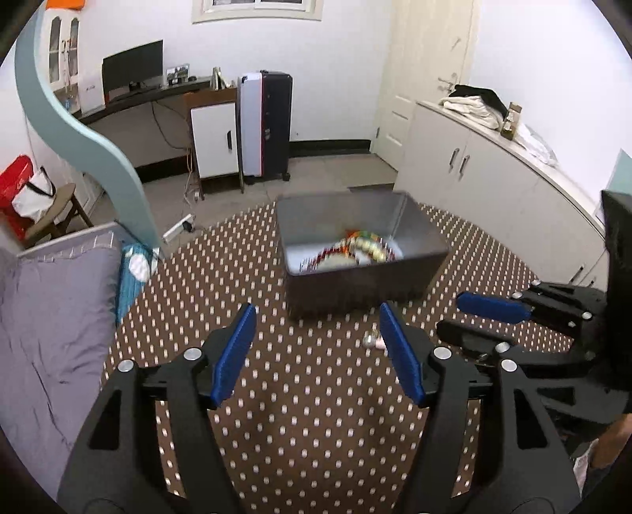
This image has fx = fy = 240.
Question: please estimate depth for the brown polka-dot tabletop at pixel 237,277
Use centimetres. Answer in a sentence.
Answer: The brown polka-dot tabletop at pixel 237,277 sits about 22.9 cm away.

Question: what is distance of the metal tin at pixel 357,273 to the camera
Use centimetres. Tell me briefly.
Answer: Depth: 17.2 cm.

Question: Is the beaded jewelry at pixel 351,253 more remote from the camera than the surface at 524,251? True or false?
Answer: false

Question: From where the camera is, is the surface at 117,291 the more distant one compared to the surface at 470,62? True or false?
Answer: false

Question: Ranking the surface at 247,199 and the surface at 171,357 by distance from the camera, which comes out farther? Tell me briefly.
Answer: Looks like the surface at 247,199.

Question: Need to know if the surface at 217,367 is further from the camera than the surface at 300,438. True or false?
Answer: false

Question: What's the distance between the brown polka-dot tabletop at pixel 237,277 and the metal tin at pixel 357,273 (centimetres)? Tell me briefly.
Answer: Close to 12.1 cm.

